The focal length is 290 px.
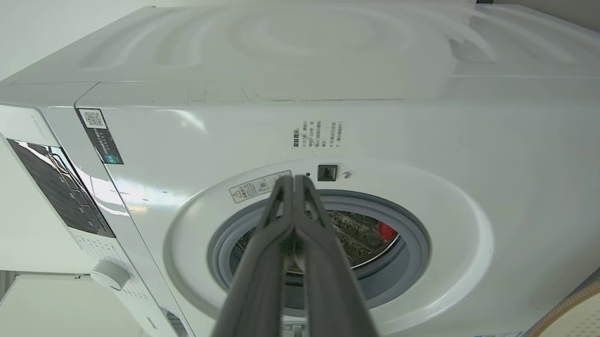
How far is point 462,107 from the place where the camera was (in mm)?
270

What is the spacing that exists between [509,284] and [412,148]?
0.360 meters

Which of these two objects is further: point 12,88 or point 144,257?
point 144,257

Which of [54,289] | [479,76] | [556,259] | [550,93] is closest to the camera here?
[550,93]

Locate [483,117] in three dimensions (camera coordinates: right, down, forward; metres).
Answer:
(0.173, -0.049, 0.277)

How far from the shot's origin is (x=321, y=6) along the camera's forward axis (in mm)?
654

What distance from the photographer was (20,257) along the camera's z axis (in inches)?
53.34

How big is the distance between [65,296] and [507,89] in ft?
6.068

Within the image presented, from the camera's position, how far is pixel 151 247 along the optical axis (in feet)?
1.309

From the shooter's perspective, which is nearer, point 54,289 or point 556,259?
point 556,259

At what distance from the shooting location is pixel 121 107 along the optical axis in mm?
262

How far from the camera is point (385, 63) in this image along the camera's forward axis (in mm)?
344

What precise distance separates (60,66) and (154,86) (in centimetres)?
15.3

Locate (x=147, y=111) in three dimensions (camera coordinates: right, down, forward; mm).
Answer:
(-142, -53, 264)

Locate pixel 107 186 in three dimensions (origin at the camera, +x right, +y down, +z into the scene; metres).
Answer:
(-0.222, 0.020, 0.325)

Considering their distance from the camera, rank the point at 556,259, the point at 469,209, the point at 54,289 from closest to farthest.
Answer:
the point at 469,209 → the point at 556,259 → the point at 54,289

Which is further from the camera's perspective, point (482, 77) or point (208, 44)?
point (208, 44)

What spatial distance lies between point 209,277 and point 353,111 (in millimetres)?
372

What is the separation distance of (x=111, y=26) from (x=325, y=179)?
46.9 cm

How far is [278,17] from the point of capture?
1.799 feet

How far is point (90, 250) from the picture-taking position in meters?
0.426

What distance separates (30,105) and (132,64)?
115mm

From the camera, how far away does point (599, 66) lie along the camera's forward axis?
34.5 cm
